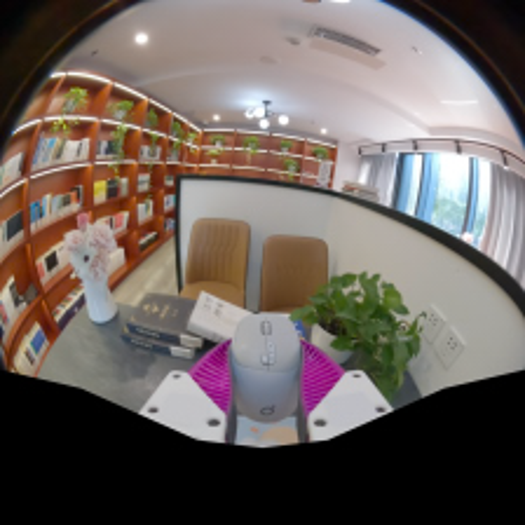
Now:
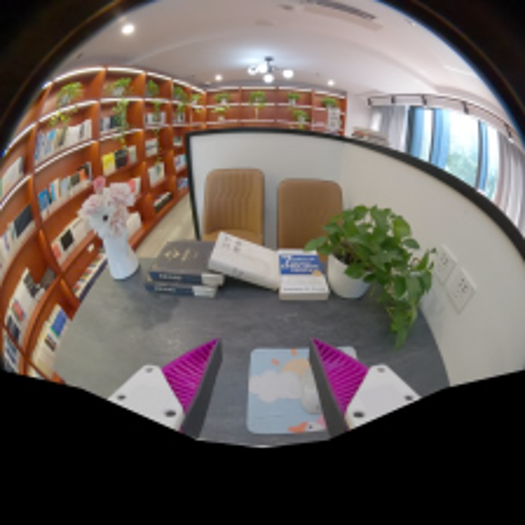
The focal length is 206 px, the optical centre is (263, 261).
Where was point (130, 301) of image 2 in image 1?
[106, 348]
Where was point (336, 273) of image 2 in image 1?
[321, 342]
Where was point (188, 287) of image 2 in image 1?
[165, 345]
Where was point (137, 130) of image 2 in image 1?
[131, 161]
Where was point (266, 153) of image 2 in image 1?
[254, 205]
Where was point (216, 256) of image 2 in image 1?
[196, 319]
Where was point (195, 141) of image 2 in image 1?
[185, 185]
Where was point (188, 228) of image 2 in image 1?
[171, 272]
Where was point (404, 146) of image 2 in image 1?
[391, 195]
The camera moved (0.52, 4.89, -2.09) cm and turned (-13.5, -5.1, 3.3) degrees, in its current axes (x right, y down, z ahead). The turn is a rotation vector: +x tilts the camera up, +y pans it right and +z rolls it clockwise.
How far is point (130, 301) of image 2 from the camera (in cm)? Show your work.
Same point in image 1: (106, 348)
Lens distortion: too large to triangulate
Estimated depth ≈ 53.5 cm
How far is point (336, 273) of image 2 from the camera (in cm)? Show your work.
Same point in image 1: (321, 342)
Lens distortion: too large to triangulate
Estimated depth ≈ 54.0 cm
